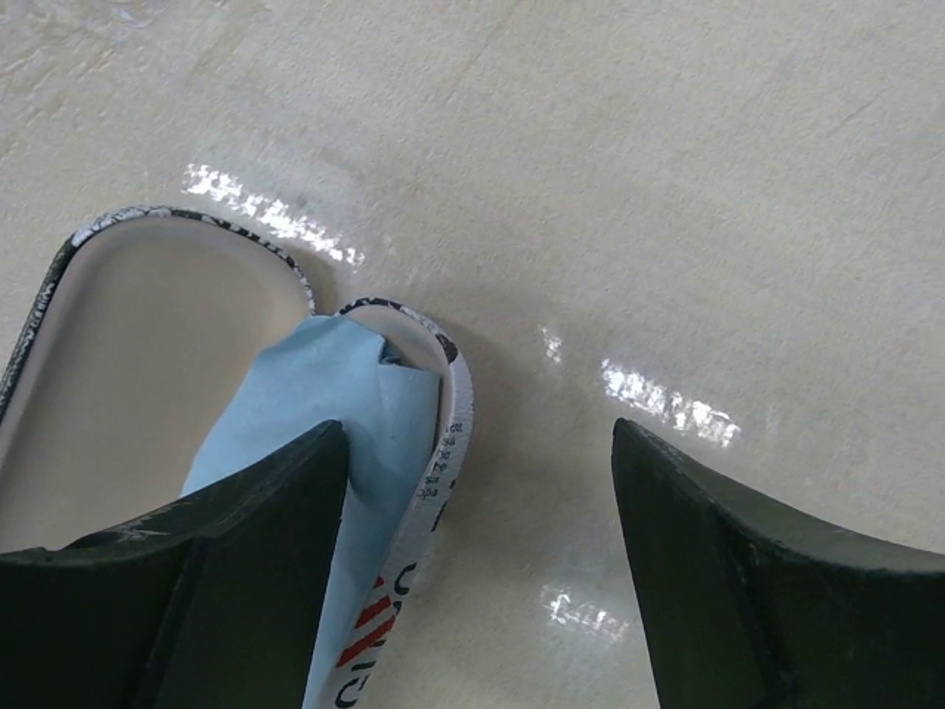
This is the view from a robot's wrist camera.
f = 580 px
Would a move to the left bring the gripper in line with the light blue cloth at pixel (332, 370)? yes
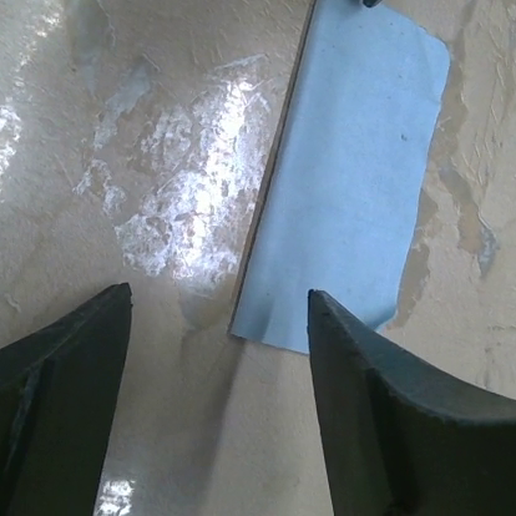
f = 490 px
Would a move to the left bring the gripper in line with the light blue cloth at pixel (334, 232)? no
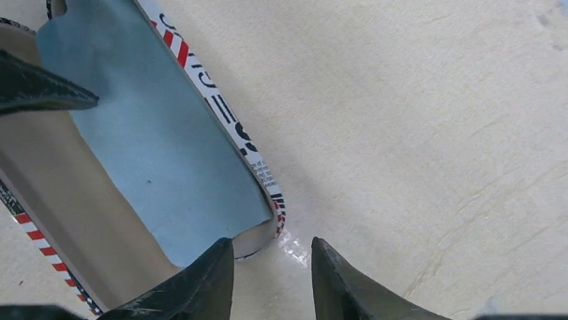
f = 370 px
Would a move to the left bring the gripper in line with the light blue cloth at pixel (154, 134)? yes
